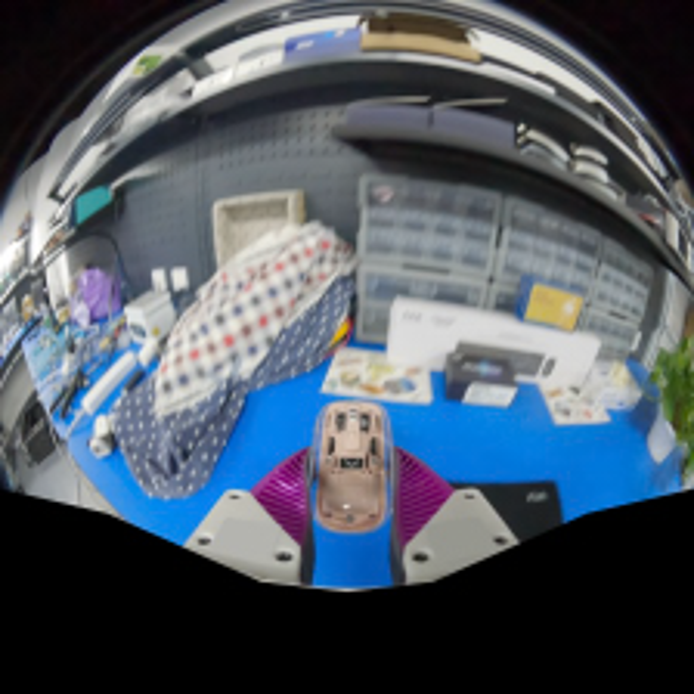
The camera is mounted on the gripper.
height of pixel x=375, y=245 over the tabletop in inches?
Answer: Approximately 9.7 inches.
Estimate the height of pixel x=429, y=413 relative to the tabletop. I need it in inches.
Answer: Approximately 0.0 inches.
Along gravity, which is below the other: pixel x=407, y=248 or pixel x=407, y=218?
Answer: Pixel x=407, y=248.
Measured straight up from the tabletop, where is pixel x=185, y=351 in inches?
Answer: Approximately 4.4 inches.
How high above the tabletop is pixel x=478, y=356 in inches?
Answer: Approximately 2.2 inches.
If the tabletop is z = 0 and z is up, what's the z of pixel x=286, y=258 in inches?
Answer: Approximately 8.9 inches.
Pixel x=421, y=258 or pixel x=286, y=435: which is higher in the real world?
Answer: Pixel x=421, y=258.
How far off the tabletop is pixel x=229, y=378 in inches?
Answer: Approximately 2.2 inches.
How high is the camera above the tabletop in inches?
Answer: Approximately 13.8 inches.
